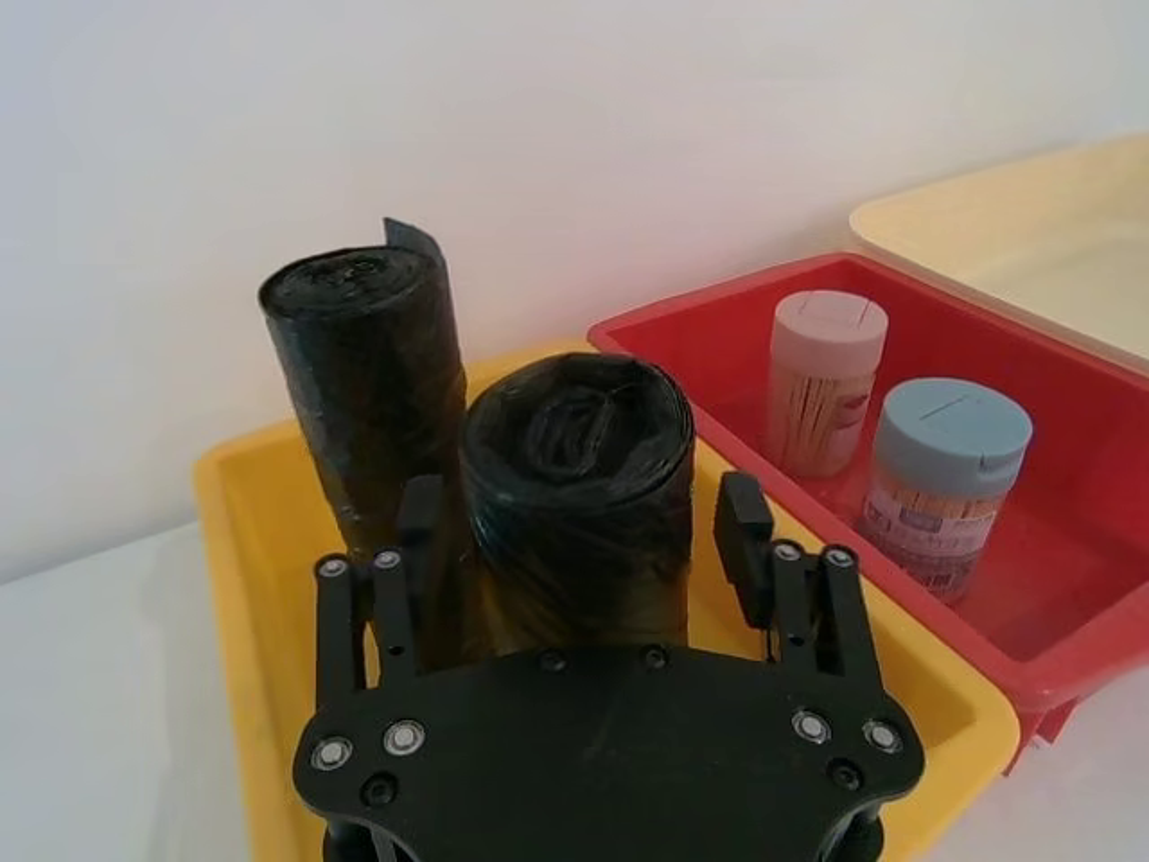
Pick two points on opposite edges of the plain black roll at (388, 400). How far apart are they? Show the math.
Actual span ≈ 4.9 cm
Opposite edges: (302, 428), (464, 376)
Span in pixels = √((464 − 302)² + (428 − 376)²) = 170 px
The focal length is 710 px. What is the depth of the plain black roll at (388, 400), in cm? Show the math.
Depth = focal length × actual span ÷ span in pixels = 710 × 4.9 ÷ 170 = 20.5 cm
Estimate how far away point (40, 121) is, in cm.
25.9
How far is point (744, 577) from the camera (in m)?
0.159
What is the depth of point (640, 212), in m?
0.412
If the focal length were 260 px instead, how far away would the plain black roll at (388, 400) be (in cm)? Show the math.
Depth = focal length × actual span ÷ span in pixels = 260 × 4.9 ÷ 170 = 7.5 cm
